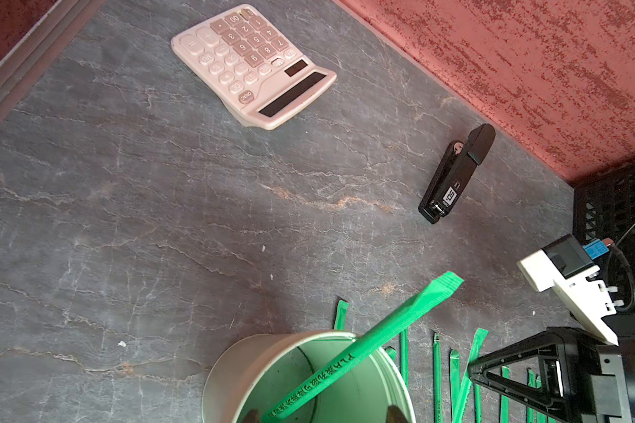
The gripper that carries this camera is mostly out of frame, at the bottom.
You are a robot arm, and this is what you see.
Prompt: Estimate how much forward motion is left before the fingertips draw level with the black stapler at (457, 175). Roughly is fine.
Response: 33cm

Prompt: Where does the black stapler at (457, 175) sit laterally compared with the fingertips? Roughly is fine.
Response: 18cm to the right

